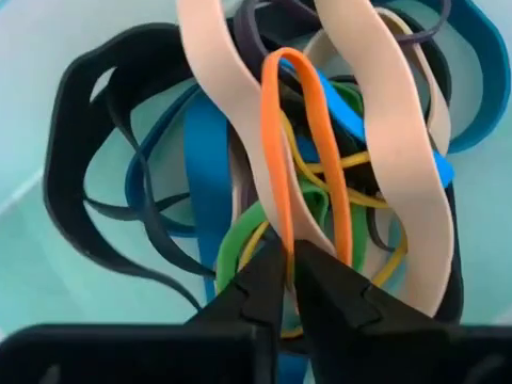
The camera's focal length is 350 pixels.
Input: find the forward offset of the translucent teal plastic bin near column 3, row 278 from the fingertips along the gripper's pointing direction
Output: Estimated 3.6 cm.
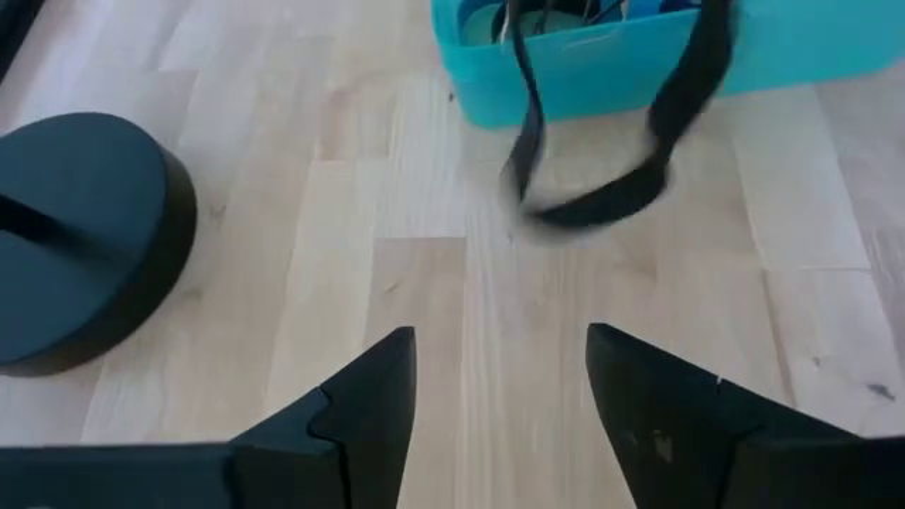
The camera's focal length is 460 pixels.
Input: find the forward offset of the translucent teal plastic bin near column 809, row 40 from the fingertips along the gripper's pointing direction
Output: Estimated 14.6 cm.
